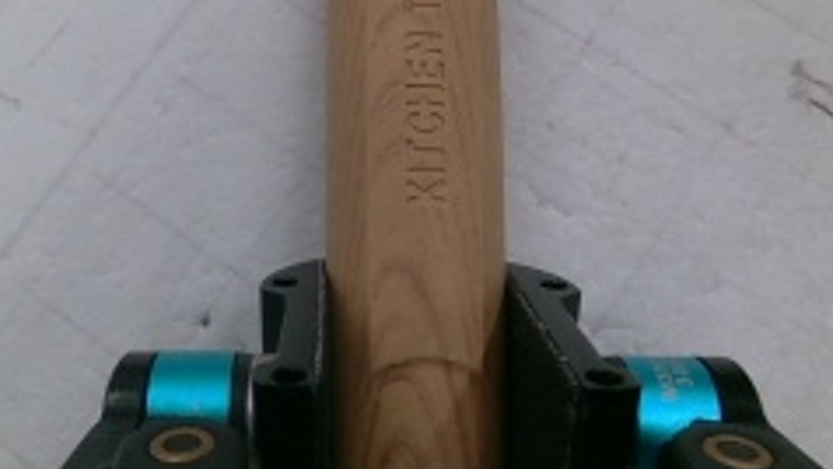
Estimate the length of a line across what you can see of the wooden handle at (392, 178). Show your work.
Real span ≈ 1.9 cm
Opposite edges: (327, 178), (498, 178)
Span in the image = 498 − 327 = 171 px
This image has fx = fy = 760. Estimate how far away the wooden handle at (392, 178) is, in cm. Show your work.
Depth = focal length × real span ÷ span in the image = 760 × 1.9 ÷ 171 = 8.4 cm
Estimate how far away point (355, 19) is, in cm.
8.9
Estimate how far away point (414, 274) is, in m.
0.081
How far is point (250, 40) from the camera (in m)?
0.118
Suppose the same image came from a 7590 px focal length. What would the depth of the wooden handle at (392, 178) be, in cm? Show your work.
Depth = focal length × real span ÷ span in the image = 7590 × 1.9 ÷ 171 = 84.3 cm
